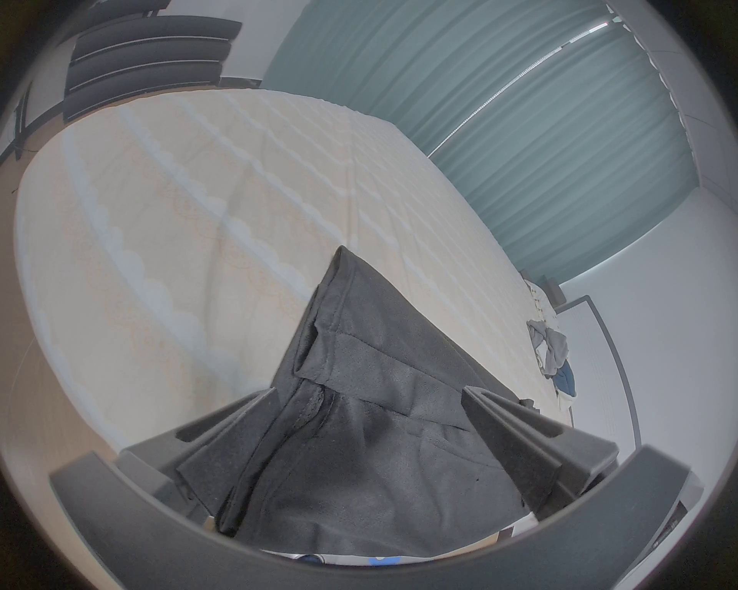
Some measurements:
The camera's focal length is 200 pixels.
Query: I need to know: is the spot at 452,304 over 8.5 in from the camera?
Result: Yes
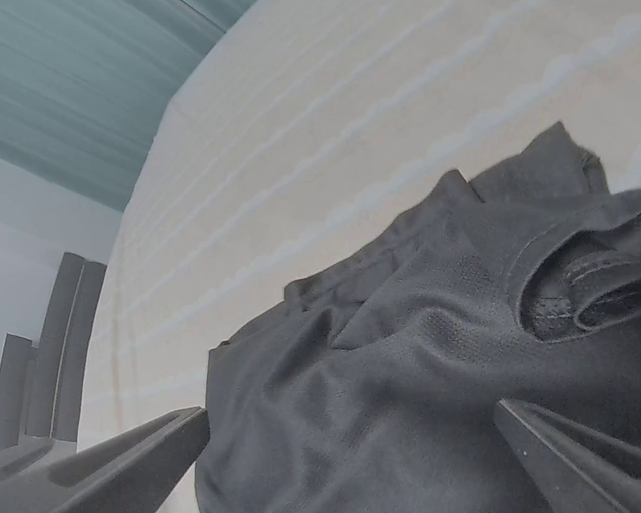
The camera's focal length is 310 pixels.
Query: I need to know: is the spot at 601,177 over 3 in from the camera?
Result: Yes
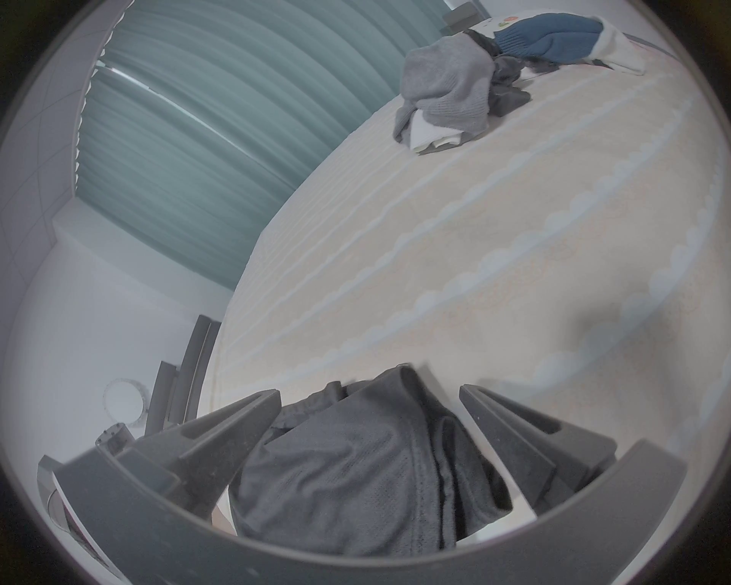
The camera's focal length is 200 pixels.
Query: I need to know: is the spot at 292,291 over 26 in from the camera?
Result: No
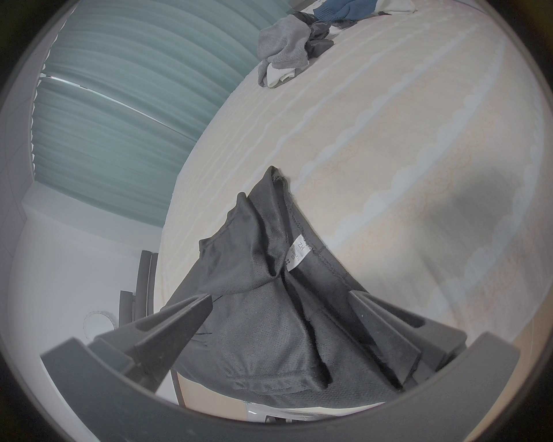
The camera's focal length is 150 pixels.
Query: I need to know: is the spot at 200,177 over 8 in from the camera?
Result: Yes
